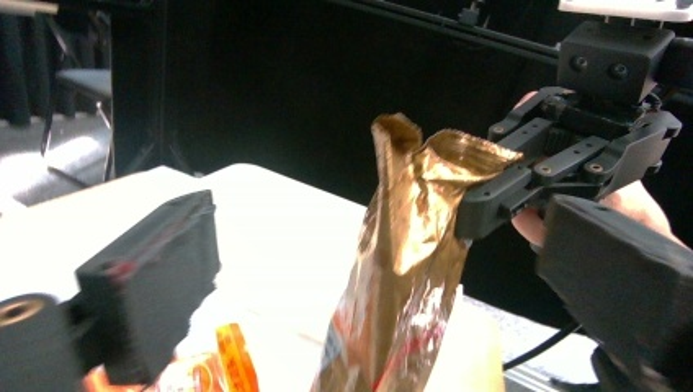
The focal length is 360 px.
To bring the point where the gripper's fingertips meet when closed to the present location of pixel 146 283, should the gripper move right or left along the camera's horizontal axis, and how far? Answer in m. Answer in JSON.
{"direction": "left", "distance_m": 0.043}

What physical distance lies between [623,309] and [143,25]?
4.850ft

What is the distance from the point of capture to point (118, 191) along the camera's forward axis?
480 mm

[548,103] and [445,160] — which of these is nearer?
[445,160]

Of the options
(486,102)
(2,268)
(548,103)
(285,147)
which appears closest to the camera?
(548,103)

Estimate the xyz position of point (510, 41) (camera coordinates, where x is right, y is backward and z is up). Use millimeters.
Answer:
(458, -985, 433)

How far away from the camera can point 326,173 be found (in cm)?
126.4

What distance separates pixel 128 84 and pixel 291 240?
1159 millimetres

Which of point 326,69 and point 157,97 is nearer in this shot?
point 326,69

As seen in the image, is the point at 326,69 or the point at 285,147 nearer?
the point at 326,69

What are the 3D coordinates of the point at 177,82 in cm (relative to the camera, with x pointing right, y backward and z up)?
(-61.2, -127.6, 41.3)

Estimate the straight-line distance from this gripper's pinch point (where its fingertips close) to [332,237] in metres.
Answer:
0.333

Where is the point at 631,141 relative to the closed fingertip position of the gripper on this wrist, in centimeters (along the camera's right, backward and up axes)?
(12.6, -5.4, 3.4)

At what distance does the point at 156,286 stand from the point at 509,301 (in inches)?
52.42

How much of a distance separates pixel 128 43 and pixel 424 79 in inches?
39.27

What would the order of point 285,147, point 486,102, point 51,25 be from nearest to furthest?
point 486,102
point 285,147
point 51,25

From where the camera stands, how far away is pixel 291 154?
1.277 m

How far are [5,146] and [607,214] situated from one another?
2291 millimetres

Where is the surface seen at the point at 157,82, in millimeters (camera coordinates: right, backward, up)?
(-689, -1286, 416)

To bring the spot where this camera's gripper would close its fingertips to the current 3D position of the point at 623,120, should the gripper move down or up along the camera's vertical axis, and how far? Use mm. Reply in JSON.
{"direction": "up", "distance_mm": 46}

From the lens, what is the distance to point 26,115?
6.124 feet

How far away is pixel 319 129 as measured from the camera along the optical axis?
47.71 inches

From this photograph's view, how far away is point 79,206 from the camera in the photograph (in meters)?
0.431

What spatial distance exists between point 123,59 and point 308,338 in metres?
1.287

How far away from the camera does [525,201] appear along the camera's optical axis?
16.3cm

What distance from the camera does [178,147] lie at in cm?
137.6

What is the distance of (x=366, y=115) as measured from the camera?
1.147 metres
